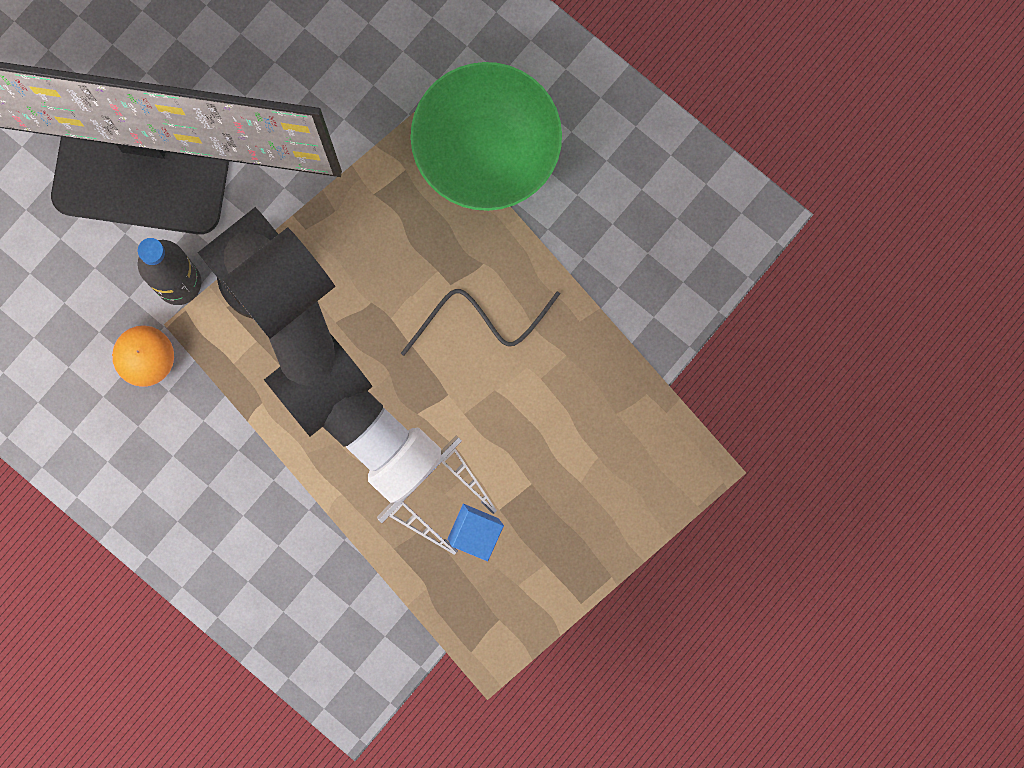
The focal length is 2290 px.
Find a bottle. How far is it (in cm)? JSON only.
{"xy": [168, 271], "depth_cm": 278.3}
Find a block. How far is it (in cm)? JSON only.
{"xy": [475, 532], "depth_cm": 256.9}
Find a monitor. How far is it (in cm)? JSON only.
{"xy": [156, 144], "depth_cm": 282.8}
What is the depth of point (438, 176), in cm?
293.9
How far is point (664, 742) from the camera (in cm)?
347.8
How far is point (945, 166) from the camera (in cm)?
358.6
